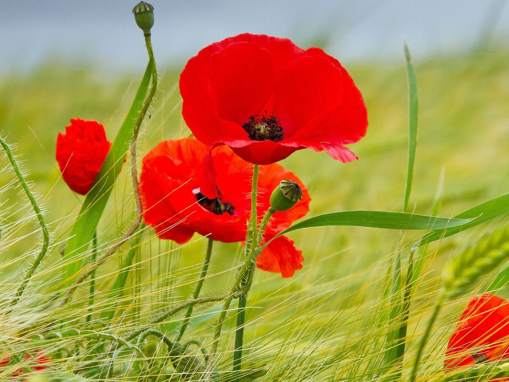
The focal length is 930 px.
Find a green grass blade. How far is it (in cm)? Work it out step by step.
Pixel: (104, 183)
Endpoints: (64, 278), (155, 63)
Size in the image = √((155 - 64)² + (278 - 63)²) = 233 px
True size ≈ 11.7 cm
Distance from the camera = focal length · true size / size in the image = 930 · 11.7 / 233 = 46.7 cm
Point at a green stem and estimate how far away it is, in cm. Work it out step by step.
Pixel: (132, 172)
Endpoints: (64, 303), (149, 34)
Size in the image = √((149 - 64)² + (303 - 34)²) = 282 px
True size ≈ 12.8 cm
Distance from the camera = focal length · true size / size in the image = 930 · 12.8 / 282 = 42.2 cm
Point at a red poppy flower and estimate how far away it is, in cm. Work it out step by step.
Pixel: (271, 99)
Endpoints: (181, 82), (368, 120)
Size in the image = √((368 - 181)² + (120 - 82)²) = 191 px
True size ≈ 7.9 cm
Distance from the camera = focal length · true size / size in the image = 930 · 7.9 / 191 = 38.5 cm
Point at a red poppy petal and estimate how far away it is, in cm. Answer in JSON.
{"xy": [492, 333], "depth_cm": 41.6}
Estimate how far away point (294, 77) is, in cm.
39.6
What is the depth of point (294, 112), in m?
0.405
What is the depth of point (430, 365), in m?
0.419
